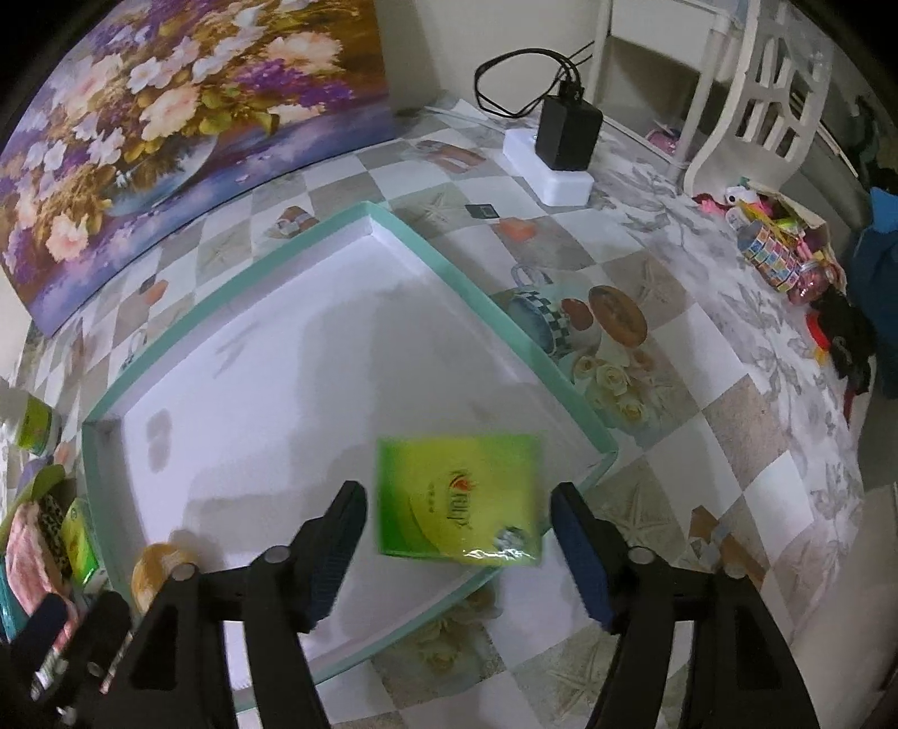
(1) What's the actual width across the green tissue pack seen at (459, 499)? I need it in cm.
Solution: About 6.6 centimetres
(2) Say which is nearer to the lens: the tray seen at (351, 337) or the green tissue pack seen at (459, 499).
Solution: The green tissue pack
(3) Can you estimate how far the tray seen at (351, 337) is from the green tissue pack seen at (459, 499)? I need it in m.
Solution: About 0.121 metres
